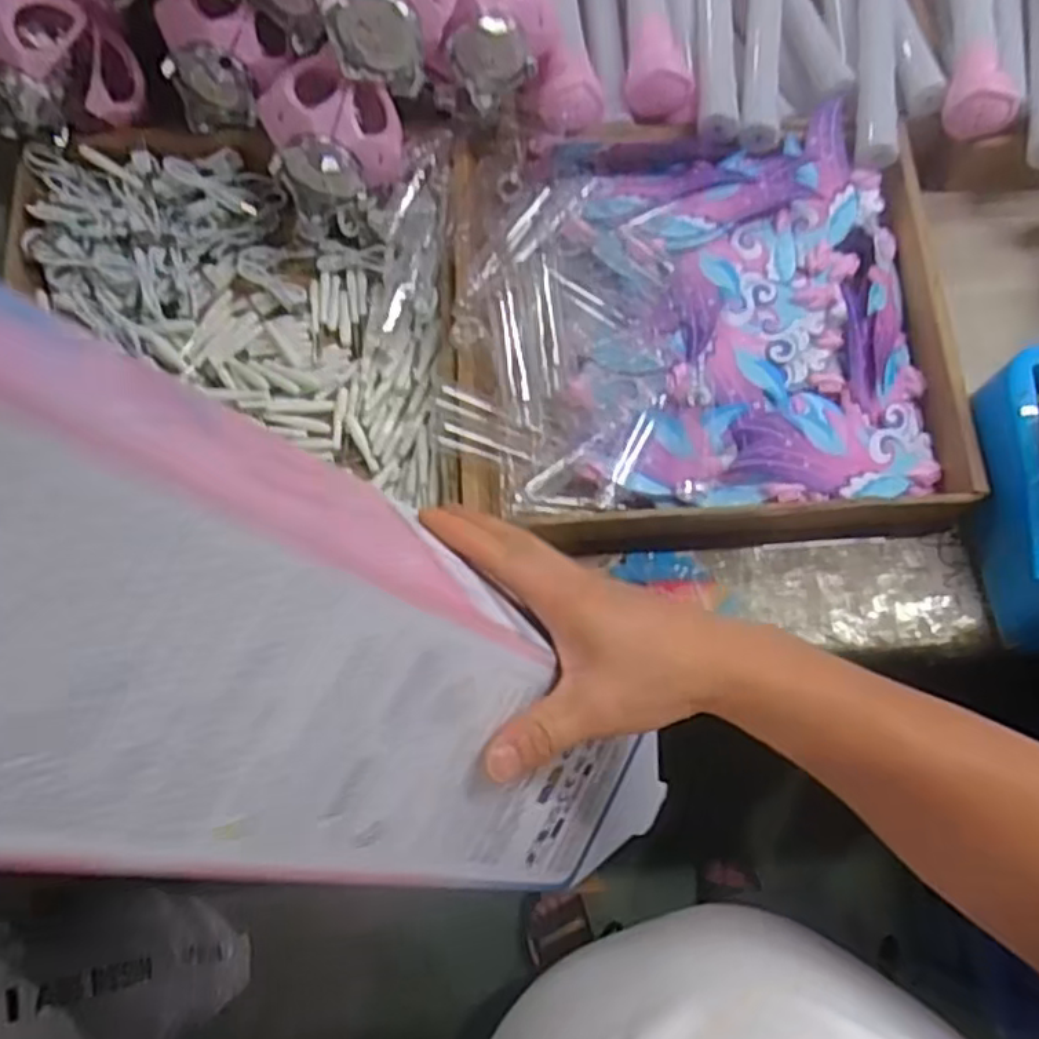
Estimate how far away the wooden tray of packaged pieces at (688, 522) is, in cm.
65.0
